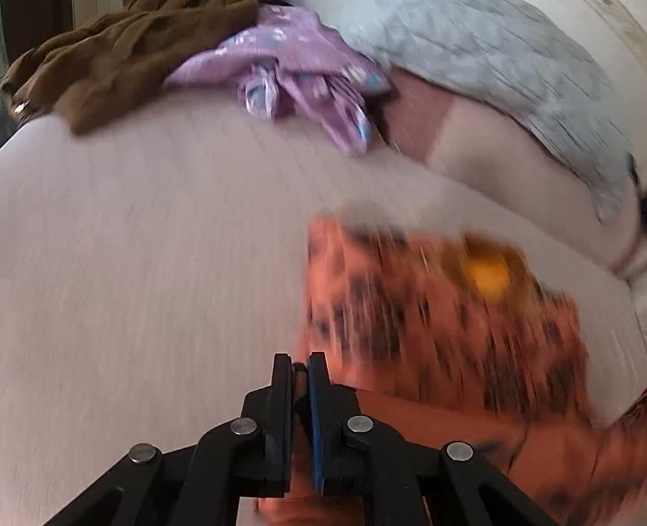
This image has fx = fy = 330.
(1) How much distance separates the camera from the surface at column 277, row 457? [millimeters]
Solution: 68 mm
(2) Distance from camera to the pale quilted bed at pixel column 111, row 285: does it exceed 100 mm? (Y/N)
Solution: Y
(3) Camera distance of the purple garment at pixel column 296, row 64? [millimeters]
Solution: 344 mm
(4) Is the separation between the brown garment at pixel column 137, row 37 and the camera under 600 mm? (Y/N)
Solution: Y
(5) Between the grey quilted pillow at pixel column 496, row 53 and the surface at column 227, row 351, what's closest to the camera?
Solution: The surface at column 227, row 351
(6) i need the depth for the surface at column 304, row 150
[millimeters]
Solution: 404 mm
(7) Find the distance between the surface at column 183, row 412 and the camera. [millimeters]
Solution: 202 mm
